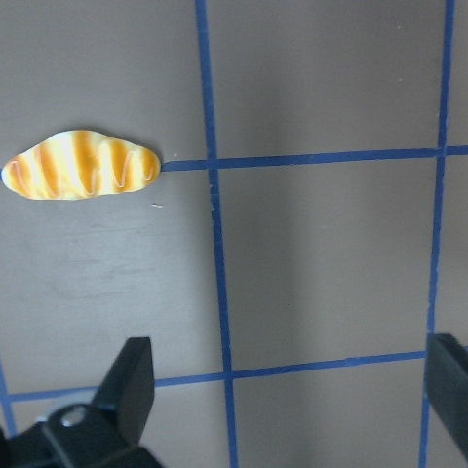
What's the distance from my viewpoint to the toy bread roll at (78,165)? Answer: 41.9 cm
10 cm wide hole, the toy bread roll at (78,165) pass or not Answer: yes
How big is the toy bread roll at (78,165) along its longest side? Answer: 13.6 cm
